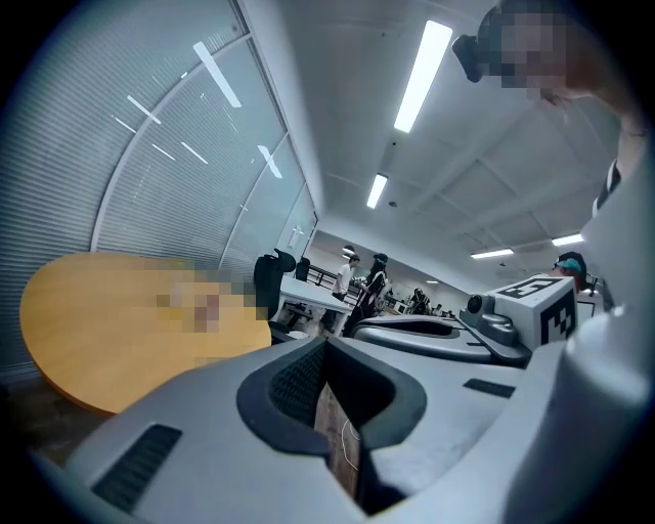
**Question:** depth of point (268, 124)
In m, please. Just the number.
**Answer:** 1.17

**Question:** Length of the straight line joining point (254, 154) and point (455, 333)? In m, please. Just the number.
**Answer:** 1.76

**Question:** Could you work out the distance between point (377, 334) and point (430, 213)? In m, please. Just the number.
**Answer:** 4.70

**Question:** What is the distance between the camera and point (455, 333)? In m, please. Just the number.
**Answer:** 0.11

**Question:** Is point (303, 267) nearer the camera than point (429, 286), or is it the reverse?
**Answer:** point (303, 267)

**Question:** Please report the distance between the lens and point (430, 213). In m, please. Just the number.
**Answer:** 3.64

**Question:** In this image, which is closer: point (254, 154) or point (377, 334)?
**Answer:** point (377, 334)

